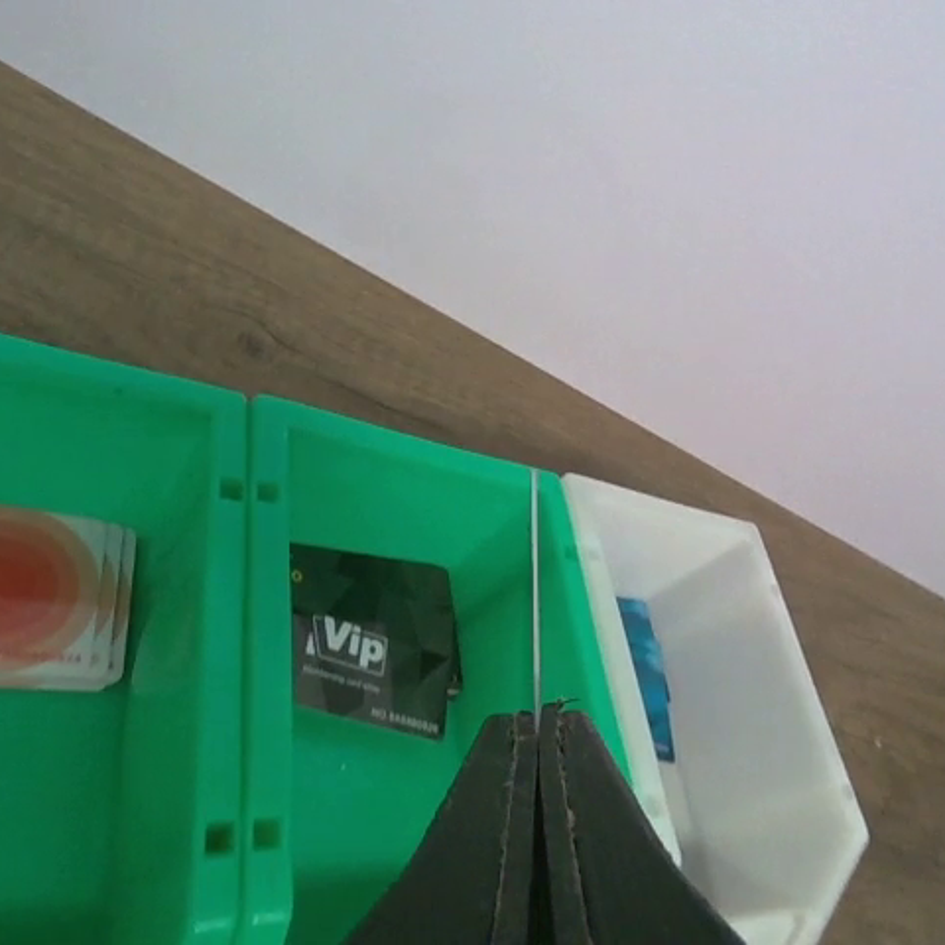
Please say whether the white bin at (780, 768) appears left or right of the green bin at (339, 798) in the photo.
right
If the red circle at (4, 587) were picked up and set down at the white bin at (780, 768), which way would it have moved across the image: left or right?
right
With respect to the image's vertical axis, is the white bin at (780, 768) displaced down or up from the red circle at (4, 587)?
down
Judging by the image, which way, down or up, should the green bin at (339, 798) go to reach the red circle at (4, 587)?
up
